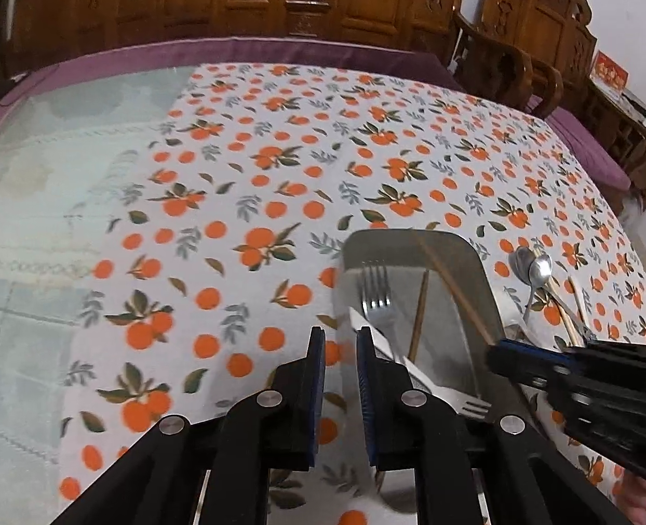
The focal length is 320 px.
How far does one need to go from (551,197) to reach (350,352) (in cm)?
43.6

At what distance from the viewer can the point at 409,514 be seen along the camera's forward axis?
0.176 metres

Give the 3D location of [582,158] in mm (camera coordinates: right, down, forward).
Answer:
(863, -346, 762)

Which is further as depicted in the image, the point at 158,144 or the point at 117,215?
the point at 158,144

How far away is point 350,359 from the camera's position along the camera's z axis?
0.788 ft

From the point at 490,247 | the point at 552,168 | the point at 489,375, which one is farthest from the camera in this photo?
the point at 552,168

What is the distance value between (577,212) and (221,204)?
552 millimetres

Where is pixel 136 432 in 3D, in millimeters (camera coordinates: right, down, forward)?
(-142, 127, 186)

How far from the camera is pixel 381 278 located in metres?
0.287

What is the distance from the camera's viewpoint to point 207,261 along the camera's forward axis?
0.279 meters

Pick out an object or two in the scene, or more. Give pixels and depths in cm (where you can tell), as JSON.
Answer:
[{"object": "metal tray", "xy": [467, 268], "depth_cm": 26.4}, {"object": "steel fork", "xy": [377, 291], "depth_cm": 27.9}, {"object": "orange-print cloth", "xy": [265, 174], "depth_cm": 35.2}, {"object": "brown chopstick", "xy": [419, 315], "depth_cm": 27.2}, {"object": "white plastic fork", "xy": [452, 398]}]

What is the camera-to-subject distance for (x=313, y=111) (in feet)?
1.458

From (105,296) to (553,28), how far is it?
1.772 m

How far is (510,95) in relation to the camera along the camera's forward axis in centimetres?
66.3

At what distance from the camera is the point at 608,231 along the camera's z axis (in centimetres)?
41.1

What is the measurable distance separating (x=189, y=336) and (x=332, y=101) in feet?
1.354

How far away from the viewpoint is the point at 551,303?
30.1 cm

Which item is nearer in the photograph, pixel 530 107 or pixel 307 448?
pixel 307 448
